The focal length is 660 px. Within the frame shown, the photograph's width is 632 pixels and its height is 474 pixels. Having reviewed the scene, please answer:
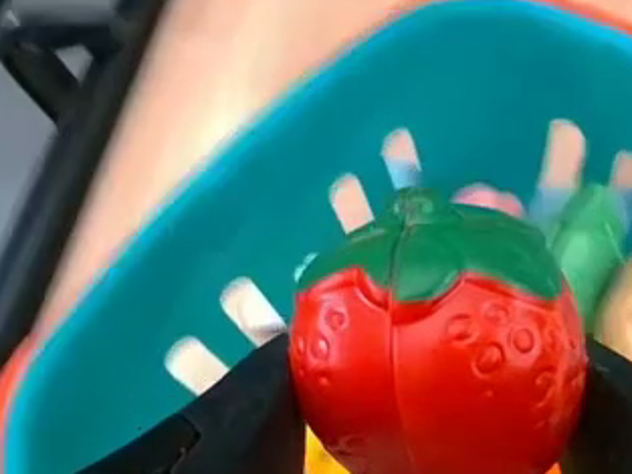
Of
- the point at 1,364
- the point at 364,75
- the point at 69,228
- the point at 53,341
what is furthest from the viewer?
the point at 69,228

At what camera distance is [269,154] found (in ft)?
0.663

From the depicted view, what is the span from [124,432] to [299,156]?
0.329 ft

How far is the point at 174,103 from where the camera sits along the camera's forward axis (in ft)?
1.184

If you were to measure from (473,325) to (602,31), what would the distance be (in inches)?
6.21

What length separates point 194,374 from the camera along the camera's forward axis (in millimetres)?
223

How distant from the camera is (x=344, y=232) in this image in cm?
24.4

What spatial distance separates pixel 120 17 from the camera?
0.375 m

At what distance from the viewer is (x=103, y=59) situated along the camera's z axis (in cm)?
36.8

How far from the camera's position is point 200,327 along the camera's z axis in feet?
0.715

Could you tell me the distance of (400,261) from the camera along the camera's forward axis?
0.082 metres

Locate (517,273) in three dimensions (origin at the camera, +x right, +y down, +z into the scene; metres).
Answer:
(0.026, 0.005, 0.081)

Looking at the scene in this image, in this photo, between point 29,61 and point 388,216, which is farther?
point 29,61

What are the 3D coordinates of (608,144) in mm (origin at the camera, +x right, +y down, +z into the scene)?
(103, -33, 221)

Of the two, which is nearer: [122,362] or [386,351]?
[386,351]

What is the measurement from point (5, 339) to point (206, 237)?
14.4cm

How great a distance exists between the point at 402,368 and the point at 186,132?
0.289 meters
